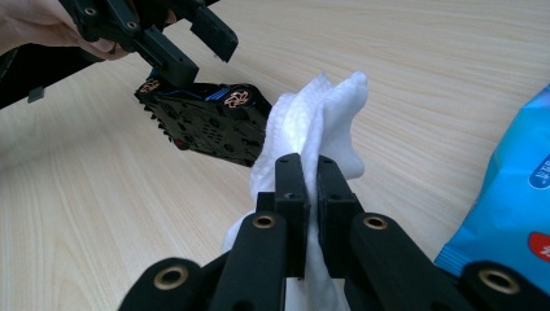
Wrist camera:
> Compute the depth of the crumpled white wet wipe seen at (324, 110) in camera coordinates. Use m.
0.121 m
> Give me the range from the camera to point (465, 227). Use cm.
12.2 cm
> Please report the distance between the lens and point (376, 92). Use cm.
25.7 cm
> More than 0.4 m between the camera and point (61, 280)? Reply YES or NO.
NO
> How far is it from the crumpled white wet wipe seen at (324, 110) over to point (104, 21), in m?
0.155 m
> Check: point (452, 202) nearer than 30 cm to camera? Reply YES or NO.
YES
